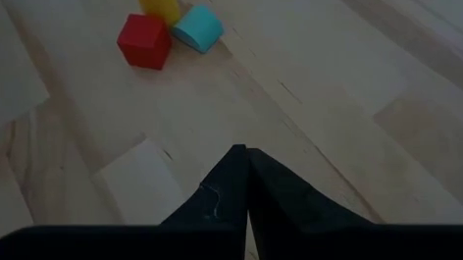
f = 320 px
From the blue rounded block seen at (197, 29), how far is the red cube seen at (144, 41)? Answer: 1.8 in
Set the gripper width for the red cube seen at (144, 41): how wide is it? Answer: 1.7 in
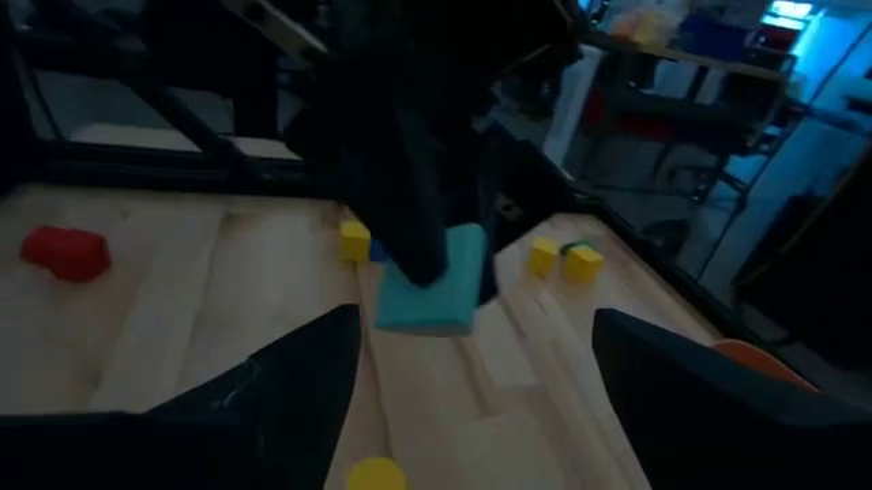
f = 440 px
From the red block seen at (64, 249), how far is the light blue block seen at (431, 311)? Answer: 15.5 in
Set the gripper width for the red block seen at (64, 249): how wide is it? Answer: 1.6 in
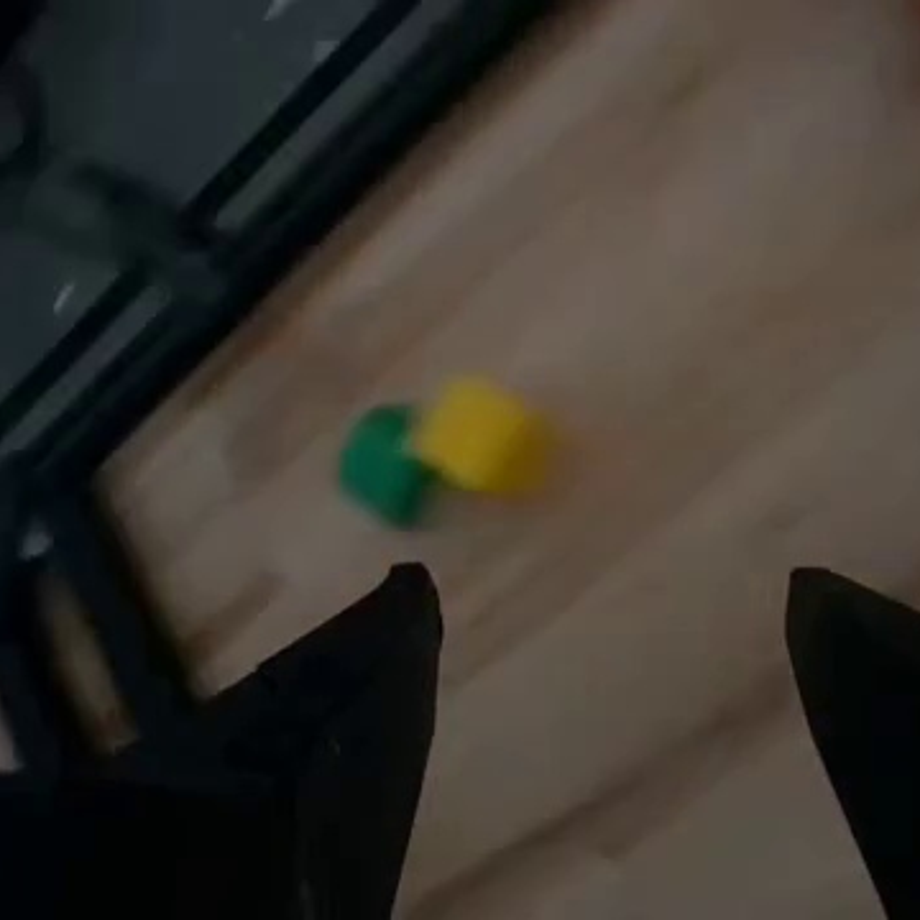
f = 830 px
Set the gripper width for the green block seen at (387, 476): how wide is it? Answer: 1.3 in
